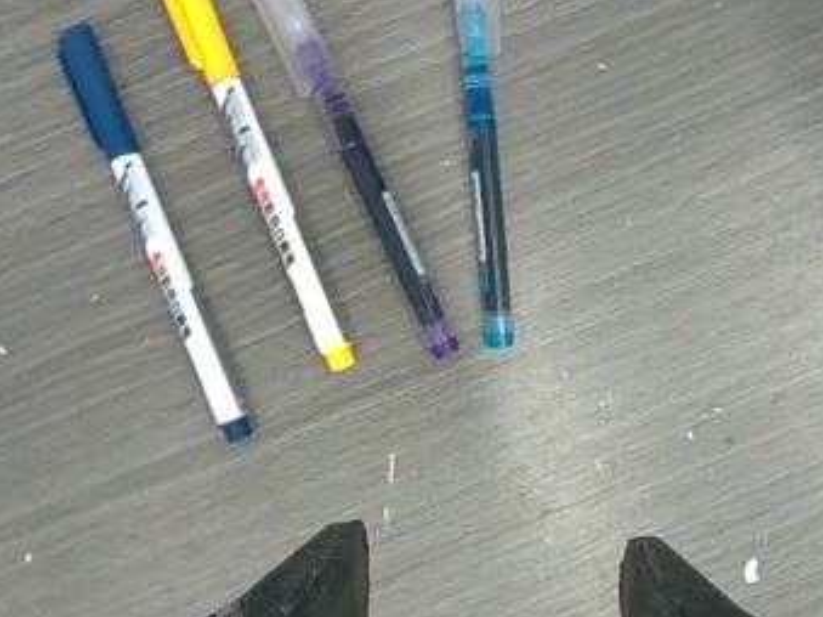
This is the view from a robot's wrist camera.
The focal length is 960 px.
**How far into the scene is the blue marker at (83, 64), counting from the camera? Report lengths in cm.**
About 30.0 centimetres

